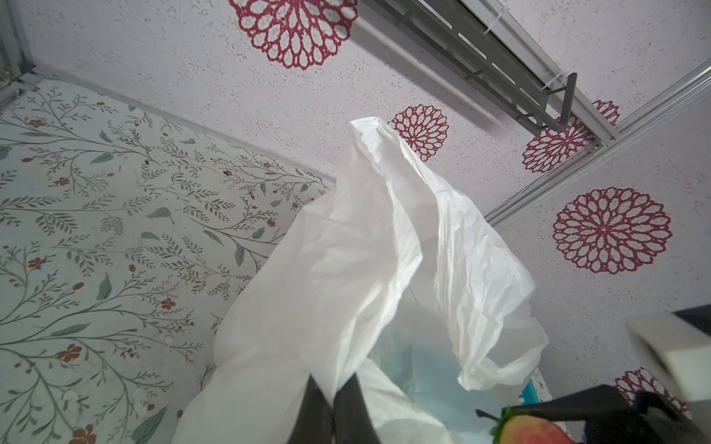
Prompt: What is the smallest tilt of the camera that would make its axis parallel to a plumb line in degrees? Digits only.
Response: 51

